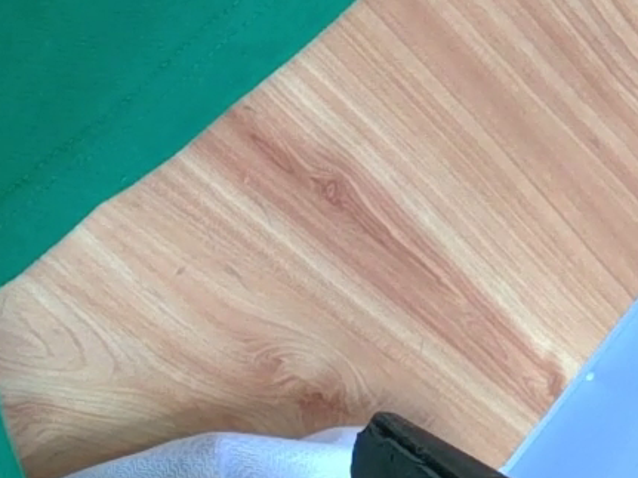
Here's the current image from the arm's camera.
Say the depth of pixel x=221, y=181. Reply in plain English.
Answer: It's roughly 10.6 inches from the lens.
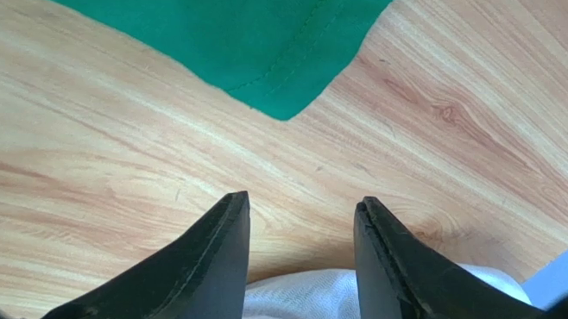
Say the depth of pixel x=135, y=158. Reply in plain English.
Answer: It's roughly 7.3 inches from the lens.
